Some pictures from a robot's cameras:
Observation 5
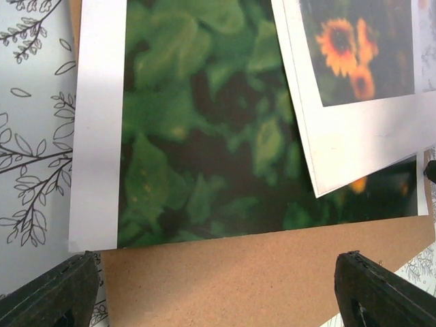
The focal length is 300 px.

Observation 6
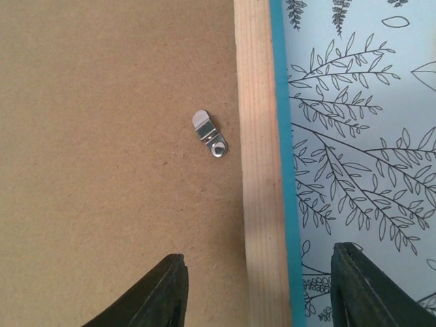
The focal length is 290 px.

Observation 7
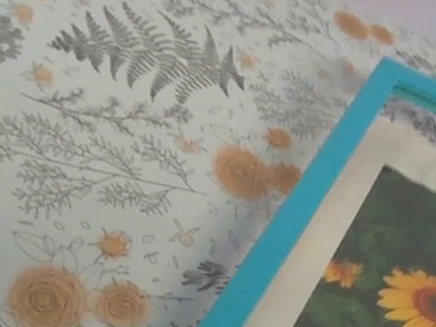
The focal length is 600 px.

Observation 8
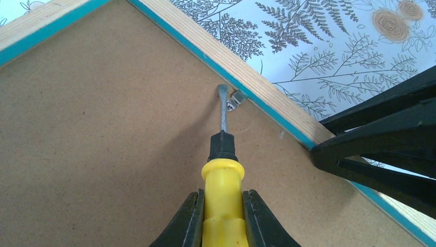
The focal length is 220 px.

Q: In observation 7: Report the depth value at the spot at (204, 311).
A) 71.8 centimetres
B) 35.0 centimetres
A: B)
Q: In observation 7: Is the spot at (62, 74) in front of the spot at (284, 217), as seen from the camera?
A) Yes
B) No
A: B)
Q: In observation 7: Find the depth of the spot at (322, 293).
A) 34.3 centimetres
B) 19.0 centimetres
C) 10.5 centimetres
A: A)
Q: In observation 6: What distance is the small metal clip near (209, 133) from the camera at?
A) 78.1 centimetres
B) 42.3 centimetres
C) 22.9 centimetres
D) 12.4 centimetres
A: D)
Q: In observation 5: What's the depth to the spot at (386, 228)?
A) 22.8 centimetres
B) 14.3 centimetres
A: A)
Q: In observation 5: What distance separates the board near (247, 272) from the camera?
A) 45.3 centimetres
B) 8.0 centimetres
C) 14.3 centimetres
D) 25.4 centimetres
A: C)
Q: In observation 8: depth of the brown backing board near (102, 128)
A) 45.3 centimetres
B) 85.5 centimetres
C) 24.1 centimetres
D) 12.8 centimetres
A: D)
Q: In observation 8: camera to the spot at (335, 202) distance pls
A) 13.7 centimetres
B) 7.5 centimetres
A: A)
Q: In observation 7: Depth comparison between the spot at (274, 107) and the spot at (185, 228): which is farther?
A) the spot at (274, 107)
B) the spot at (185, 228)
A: A)
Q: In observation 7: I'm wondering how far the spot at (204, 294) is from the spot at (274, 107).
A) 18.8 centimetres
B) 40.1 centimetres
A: A)
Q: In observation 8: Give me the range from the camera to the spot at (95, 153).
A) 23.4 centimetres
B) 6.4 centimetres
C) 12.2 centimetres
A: C)
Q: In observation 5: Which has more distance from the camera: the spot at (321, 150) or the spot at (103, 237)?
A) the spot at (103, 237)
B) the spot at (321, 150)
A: B)
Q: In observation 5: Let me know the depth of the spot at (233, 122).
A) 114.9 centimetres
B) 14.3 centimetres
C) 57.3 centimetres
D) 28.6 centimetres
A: B)
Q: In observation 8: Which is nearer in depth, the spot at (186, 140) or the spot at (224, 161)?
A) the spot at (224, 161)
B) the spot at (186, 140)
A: A)
